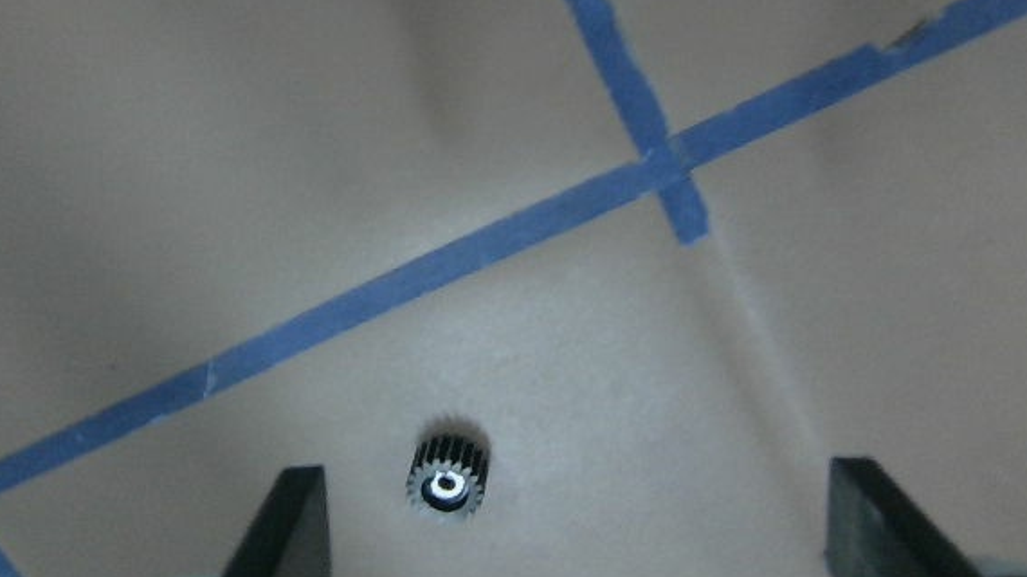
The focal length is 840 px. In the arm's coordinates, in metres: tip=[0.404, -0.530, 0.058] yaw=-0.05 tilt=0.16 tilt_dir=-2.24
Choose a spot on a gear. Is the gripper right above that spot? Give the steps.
Gear: pixel (447, 471)
Spot straight below the gripper: (576, 339)
Error right in the image ≈ -0.036 m
Error up in the image ≈ -0.039 m
Image right, in the arm's axes = (cos(yaw), sin(yaw)) = (cos(-0.05), sin(-0.05)) = (0.999, -0.050)
Image up, in the arm's axes = (-sin(yaw), cos(yaw)) = (0.050, 0.999)
Move = error right · image right + error up · image up = -0.036 · (0.999, -0.050) + (-0.039) · (0.050, 0.999) = (-0.038, -0.037) m
Goal = tip + move = (0.404, -0.530) + (-0.038, -0.037) = (0.366, -0.567) m
Distance to move = √((-0.038)² + (-0.037)²) = 0.053 m
Lined up (within 0.02 m)? 0.053 ≥ 0.02, so no
